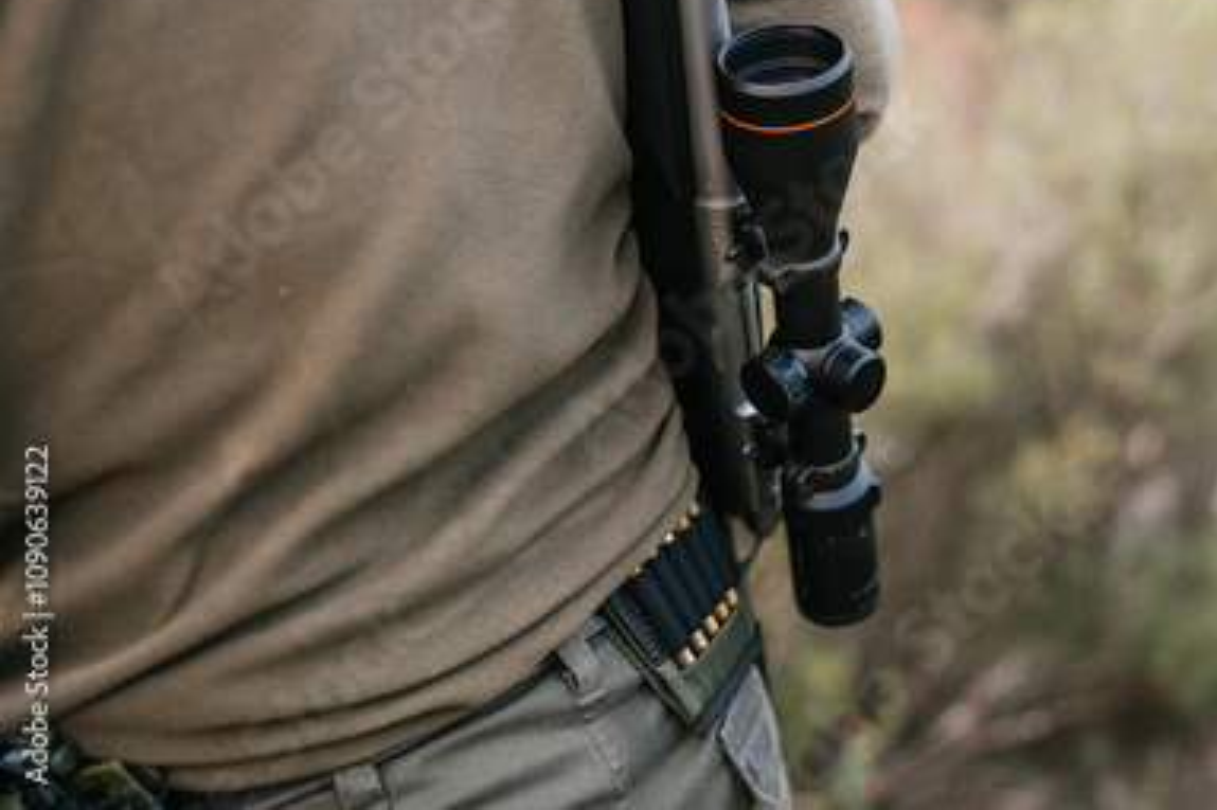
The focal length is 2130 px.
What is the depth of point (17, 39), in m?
0.788
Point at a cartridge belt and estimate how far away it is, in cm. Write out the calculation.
Location: (687, 621)
Opposite edges: (691, 503), (697, 732)
Apparent span = √((697 − 691)² + (732 − 503)²) = 229 px
Physical span ≈ 10.1 cm
Distance = focal length × physical span ÷ apparent span = 2130 × 10.1 ÷ 229 = 93.9 cm
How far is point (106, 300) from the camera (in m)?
0.823
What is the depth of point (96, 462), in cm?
84.0
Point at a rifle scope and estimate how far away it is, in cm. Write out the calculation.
Location: (808, 309)
Opposite edges: (783, 23), (840, 621)
Apparent span = √((840 − 783)² + (621 − 23)²) = 601 px
Physical span ≈ 26.9 cm
Distance = focal length × physical span ÷ apparent span = 2130 × 26.9 ÷ 601 = 95.3 cm
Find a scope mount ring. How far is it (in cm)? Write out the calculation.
Location: (802, 268)
Opposite edges: (761, 281), (846, 249)
Apparent span = √((846 − 761)² + (281 − 249)²) = 91 px
Physical span ≈ 4.1 cm
Distance = focal length × physical span ÷ apparent span = 2130 × 4.1 ÷ 91 = 96.0 cm
